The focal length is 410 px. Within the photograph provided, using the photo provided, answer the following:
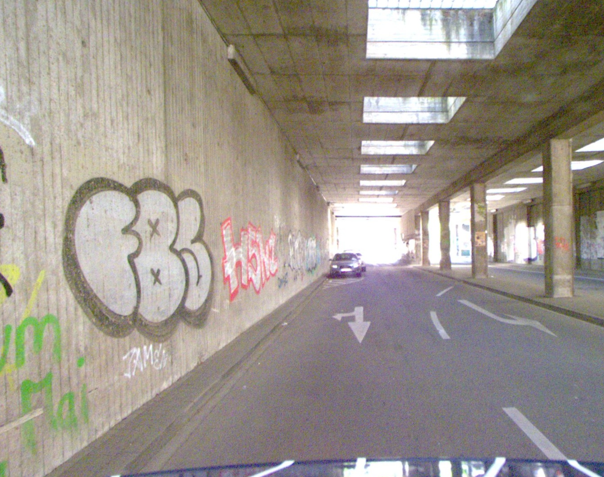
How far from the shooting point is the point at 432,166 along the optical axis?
52.2 ft

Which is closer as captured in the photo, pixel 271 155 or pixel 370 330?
pixel 370 330

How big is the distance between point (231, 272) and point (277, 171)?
194 inches

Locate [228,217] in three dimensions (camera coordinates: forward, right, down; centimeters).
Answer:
(699, -114, -32)

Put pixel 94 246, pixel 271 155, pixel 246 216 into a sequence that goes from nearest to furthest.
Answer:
1. pixel 94 246
2. pixel 246 216
3. pixel 271 155

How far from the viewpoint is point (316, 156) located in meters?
14.8

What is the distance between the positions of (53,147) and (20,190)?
1.54 ft

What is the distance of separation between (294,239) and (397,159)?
4832mm

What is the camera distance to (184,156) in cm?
539

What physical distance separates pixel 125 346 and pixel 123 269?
2.30 feet

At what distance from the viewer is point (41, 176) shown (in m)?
3.13

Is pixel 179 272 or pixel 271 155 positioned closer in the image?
pixel 179 272

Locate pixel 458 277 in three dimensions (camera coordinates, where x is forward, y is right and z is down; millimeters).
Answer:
(18145, 7363, 1846)

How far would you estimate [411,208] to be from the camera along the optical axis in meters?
33.8

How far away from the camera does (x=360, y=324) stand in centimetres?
896

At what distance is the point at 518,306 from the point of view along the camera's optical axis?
9.90m

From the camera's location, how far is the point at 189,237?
5.44 meters

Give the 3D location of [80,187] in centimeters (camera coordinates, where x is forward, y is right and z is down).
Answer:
(348, -166, -38)

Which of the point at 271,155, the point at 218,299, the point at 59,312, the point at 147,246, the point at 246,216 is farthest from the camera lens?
the point at 271,155

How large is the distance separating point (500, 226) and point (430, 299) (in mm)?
28053

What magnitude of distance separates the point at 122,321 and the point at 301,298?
992cm

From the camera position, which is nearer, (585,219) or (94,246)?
(94,246)

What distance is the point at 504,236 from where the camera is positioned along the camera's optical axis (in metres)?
35.3
